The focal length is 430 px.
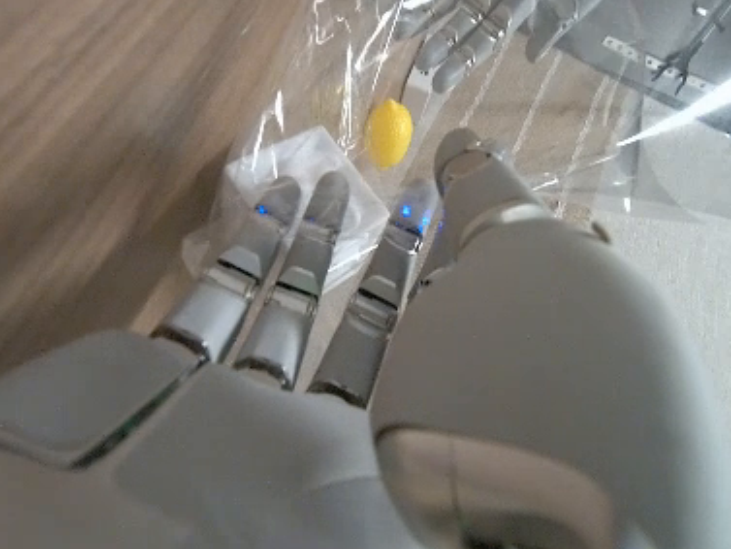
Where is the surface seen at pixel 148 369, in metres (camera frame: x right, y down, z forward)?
(-0.034, 0.014, 0.066)

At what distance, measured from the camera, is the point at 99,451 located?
5.4 cm

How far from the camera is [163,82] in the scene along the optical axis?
0.127 meters

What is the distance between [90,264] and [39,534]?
9.6cm

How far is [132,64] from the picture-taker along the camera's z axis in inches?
4.42

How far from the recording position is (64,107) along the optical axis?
9.6 centimetres

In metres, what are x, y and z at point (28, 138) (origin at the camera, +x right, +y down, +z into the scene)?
(-0.072, -0.027, 0.091)

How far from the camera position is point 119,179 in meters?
0.123

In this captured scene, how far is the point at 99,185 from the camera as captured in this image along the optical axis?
0.116 meters

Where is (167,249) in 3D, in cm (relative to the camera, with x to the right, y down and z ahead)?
(-7.7, -0.9, 16.6)

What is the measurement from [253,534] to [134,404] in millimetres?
25

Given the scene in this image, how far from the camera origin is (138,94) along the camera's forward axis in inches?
4.65

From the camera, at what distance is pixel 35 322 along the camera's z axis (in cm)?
11.1

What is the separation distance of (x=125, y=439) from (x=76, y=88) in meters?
0.080

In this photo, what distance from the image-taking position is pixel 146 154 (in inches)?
5.17

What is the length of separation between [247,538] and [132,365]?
0.101 feet

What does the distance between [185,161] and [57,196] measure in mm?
56

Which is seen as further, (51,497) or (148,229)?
(148,229)

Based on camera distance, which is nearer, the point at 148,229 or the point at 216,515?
the point at 216,515

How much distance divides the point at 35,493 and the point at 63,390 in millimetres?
13

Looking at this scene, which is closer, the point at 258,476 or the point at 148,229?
the point at 258,476
